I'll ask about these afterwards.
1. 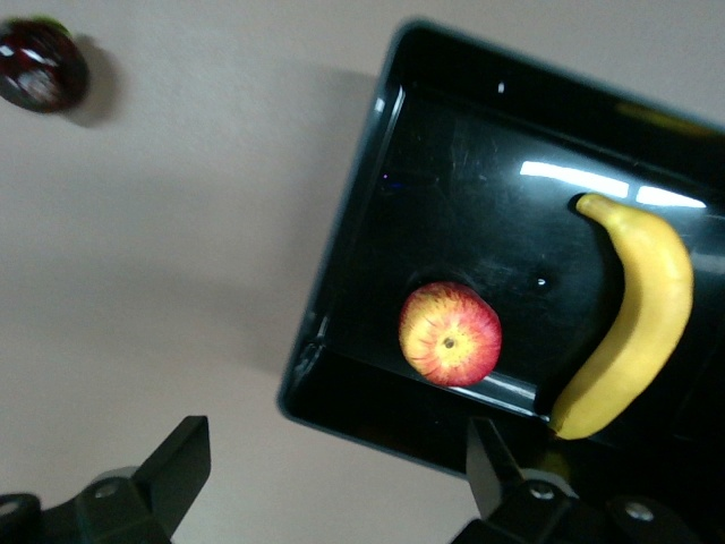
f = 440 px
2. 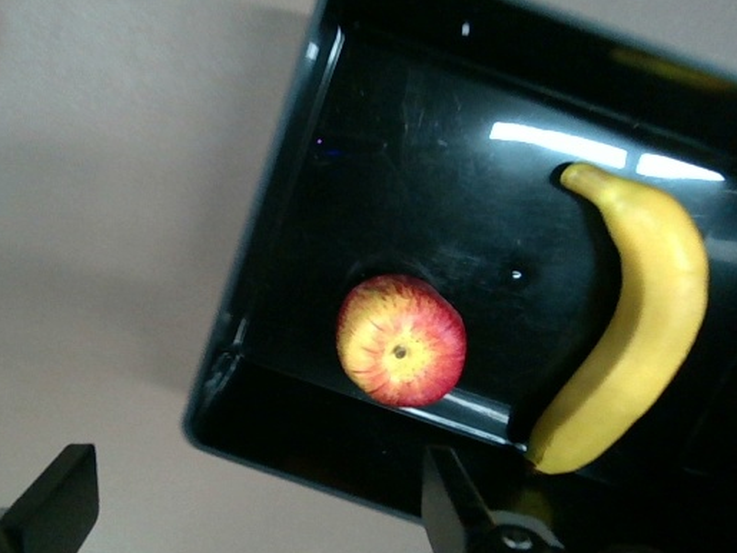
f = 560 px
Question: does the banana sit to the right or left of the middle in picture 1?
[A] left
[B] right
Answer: [B] right

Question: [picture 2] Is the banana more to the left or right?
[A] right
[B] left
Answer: [A] right

